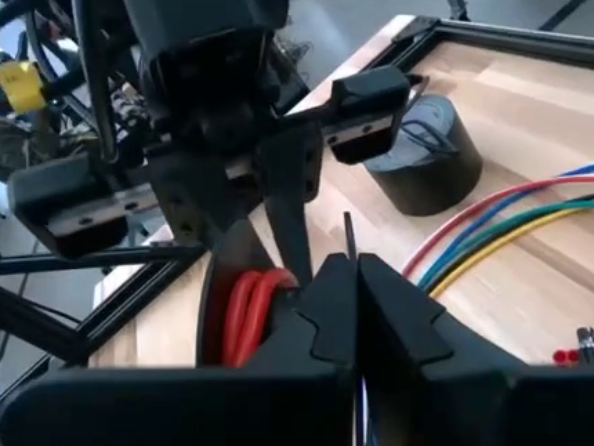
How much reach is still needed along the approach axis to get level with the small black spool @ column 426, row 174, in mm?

Close to 298 millimeters.

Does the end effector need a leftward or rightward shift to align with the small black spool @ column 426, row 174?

Right!

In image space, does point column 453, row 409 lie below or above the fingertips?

In the photo, point column 453, row 409 is below the fingertips.

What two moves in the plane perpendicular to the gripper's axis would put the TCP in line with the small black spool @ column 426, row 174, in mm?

You'd move 95 millimeters right and 73 millimeters down.

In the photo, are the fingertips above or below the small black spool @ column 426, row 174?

The fingertips appear below the small black spool @ column 426, row 174 in the photo.

